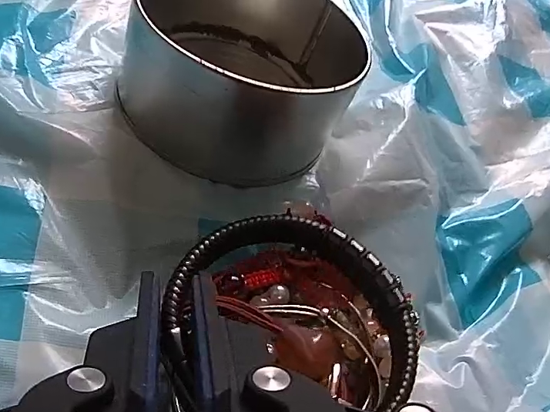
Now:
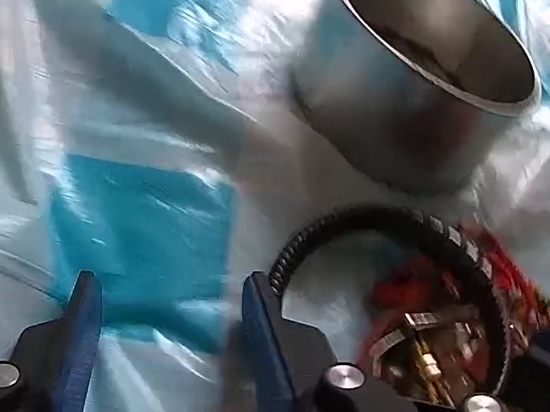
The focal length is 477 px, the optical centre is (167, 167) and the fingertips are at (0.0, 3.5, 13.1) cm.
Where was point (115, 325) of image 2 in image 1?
out of view
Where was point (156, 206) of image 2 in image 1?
out of view
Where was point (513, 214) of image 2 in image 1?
[356, 195]
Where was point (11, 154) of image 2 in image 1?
out of view
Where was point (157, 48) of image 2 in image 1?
out of view
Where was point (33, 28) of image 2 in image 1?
out of view
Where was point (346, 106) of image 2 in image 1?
[152, 109]
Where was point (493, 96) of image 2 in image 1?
[330, 81]
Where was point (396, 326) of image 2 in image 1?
[228, 314]
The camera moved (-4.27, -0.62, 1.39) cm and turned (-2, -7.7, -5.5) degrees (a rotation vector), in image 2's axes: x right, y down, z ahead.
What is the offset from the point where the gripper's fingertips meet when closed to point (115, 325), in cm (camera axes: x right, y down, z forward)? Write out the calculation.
Same point in image 1: out of view, so can't triangulate
Depth ~ 11.7 cm
Right of the camera ~ -1.3 cm
Down from the camera ~ 4.1 cm
From the fingertips = (right, down, depth) - fingertips = (-1.3, 4.1, 11.7) - (0.0, 3.5, 13.1) = (-1.3, 0.6, -1.4) cm
Would the fingertips close on that exact spot? yes
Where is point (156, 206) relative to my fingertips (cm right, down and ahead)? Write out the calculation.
Same point in image 1: out of view, so can't triangulate
Depth ~ 14.2 cm
Right of the camera = (x - centre x) * depth / focal length = (156 - 167) * 14.2 / 477 = -0.3 cm
Down from the camera = (y - centre y) * depth / focal length = (206 - 167) * 14.2 / 477 = 1.2 cm
From the fingertips = (right, down, depth) - fingertips = (-0.3, 1.2, 14.2) - (0.0, 3.5, 13.1) = (-0.3, -2.3, 1.1) cm
Would the fingertips close on that exact spot? no
